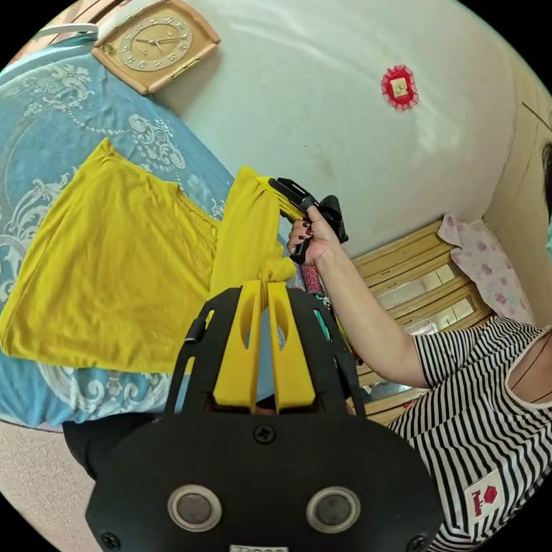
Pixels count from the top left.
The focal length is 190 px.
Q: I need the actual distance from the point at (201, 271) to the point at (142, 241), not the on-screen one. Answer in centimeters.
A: 17.0 centimeters
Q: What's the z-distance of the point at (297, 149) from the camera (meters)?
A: 1.093 meters
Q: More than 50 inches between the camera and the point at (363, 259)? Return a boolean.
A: true
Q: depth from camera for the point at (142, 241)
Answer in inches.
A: 12.8 inches
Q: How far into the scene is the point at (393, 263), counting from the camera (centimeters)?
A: 209.9 centimeters
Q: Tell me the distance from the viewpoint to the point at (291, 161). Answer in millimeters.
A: 1160 millimeters
